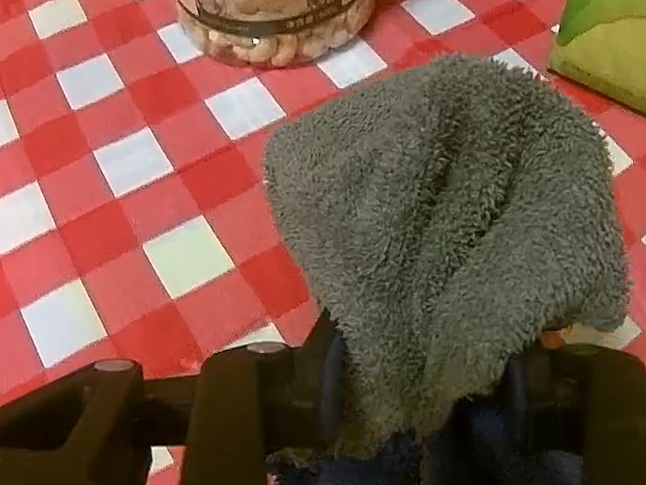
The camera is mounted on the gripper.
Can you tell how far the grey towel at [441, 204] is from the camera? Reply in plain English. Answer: The distance from the camera to the grey towel at [441, 204] is 12.7 cm.
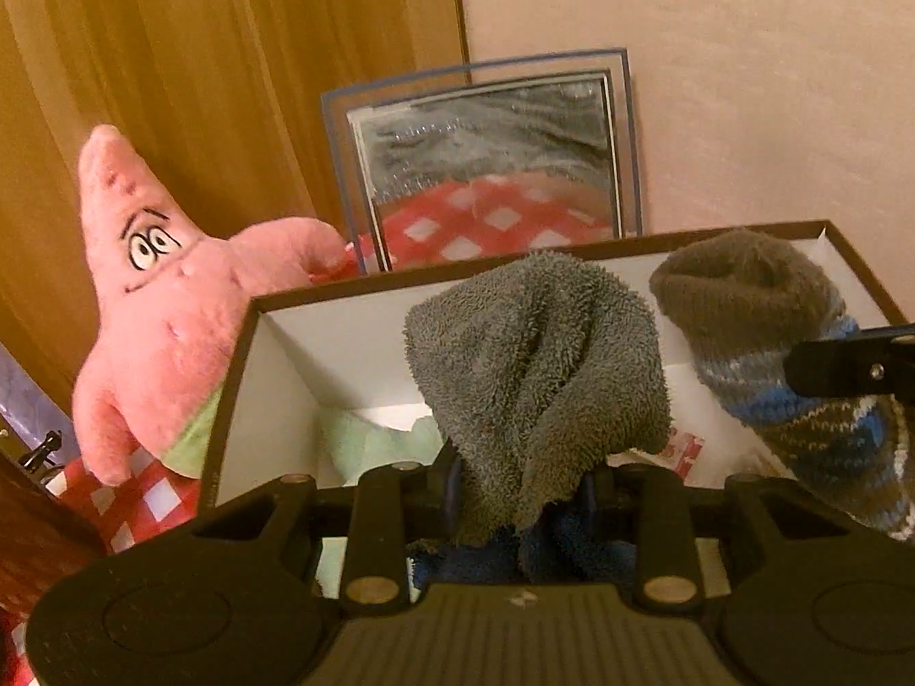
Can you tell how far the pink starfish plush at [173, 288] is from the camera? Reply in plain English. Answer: The distance from the camera to the pink starfish plush at [173, 288] is 24.2 cm.
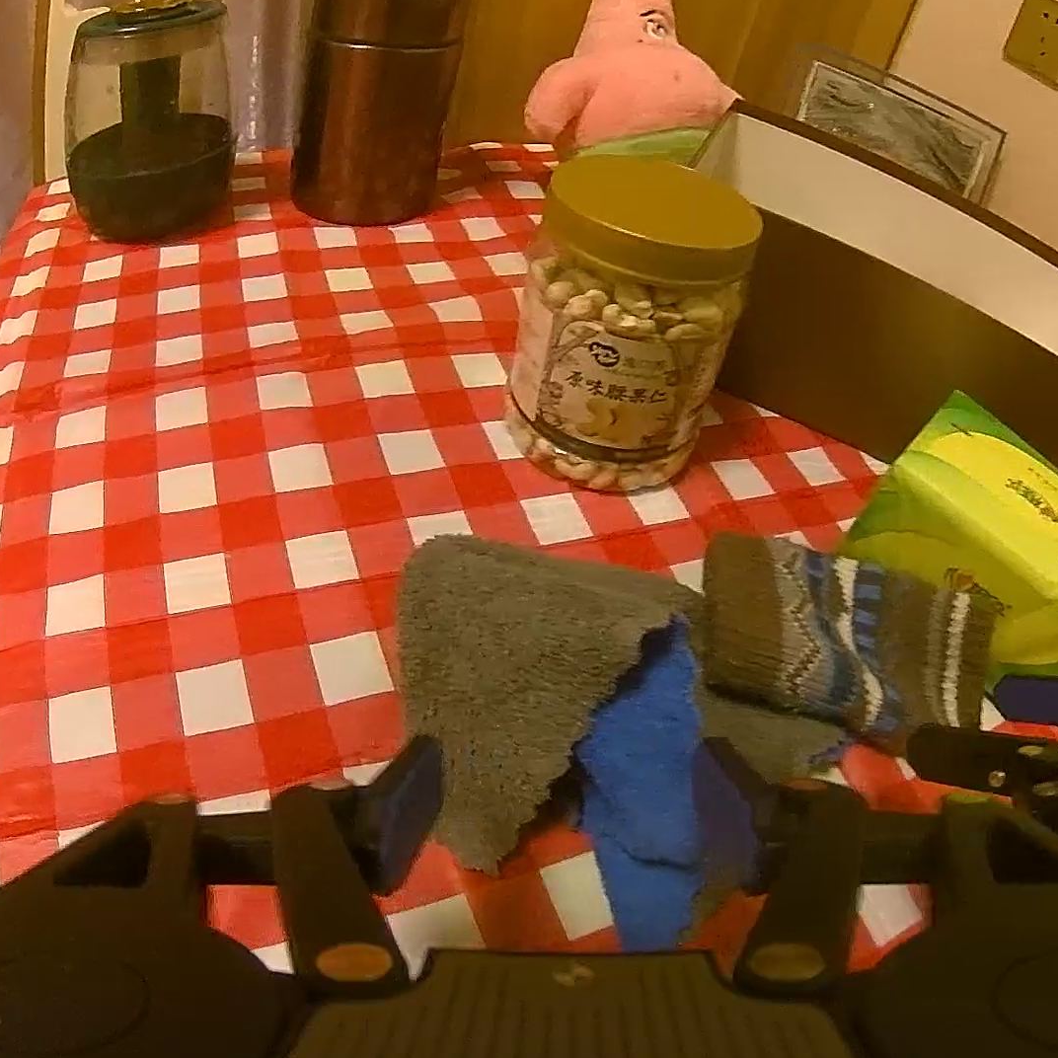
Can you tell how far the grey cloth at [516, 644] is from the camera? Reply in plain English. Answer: The distance from the camera to the grey cloth at [516, 644] is 20.1 cm.
